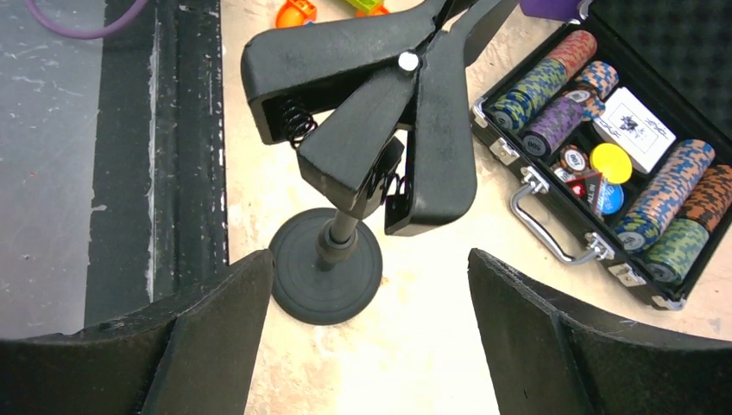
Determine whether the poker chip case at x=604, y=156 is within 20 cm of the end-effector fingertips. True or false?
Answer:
False
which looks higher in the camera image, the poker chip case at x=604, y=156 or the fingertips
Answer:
The poker chip case at x=604, y=156
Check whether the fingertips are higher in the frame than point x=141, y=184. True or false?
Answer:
False
